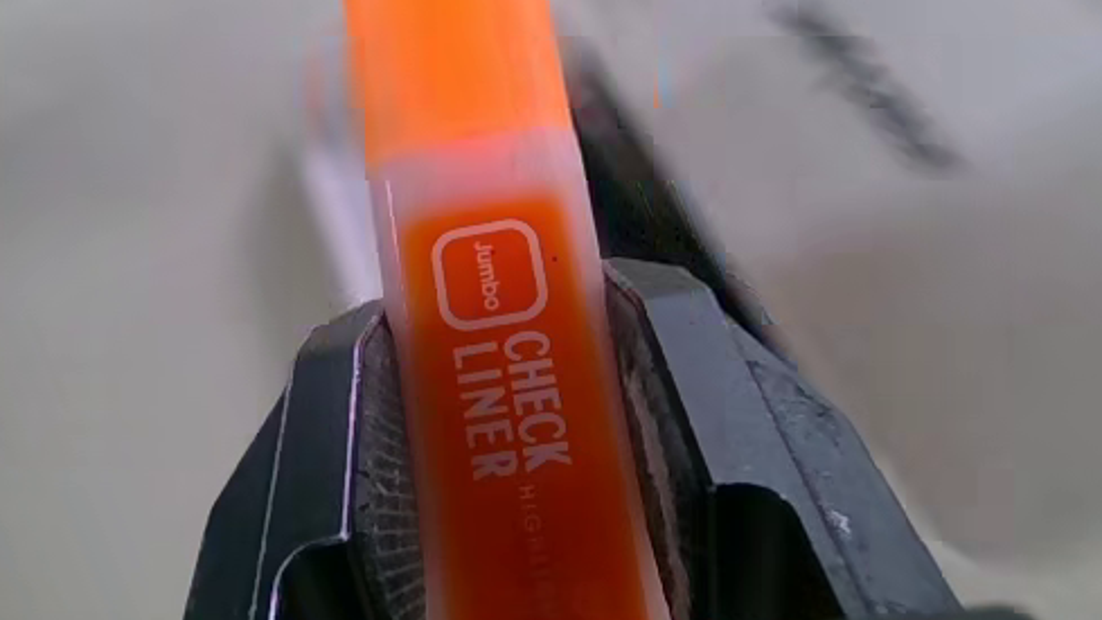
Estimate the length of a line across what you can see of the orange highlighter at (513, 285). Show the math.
Physical size ≈ 2.3 cm
Edge pixels: (387, 304), (601, 273)
Size in the image = sqrt((601 - 387)^2 + (304 - 273)^2) = 216 px
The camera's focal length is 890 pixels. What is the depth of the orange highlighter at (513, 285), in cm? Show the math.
Distance from the camera = focal length * physical size / size in the image = 890 * 2.3 / 216 = 9.5 cm
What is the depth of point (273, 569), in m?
0.063
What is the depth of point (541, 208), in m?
0.094
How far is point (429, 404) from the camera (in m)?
0.091
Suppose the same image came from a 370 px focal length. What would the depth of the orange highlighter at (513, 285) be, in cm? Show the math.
Distance from the camera = focal length * physical size / size in the image = 370 * 2.3 / 216 = 3.9 cm
